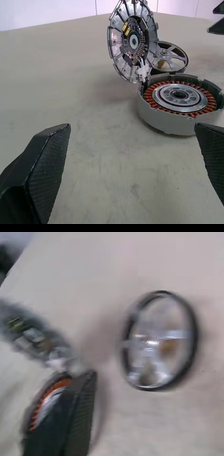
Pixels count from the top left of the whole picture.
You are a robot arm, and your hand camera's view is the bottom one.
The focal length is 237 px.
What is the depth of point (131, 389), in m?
0.190
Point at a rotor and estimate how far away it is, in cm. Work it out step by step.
Location: (157, 340)
Endpoints: (156, 390), (162, 290)
Span in pixels = √((162 - 156)² + (390 - 290)²) = 100 px
True span ≈ 7.8 cm
Distance = focal length · true span / span in pixels = 237 · 7.8 / 100 = 18.5 cm
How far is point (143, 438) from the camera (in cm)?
16.5
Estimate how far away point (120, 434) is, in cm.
17.8
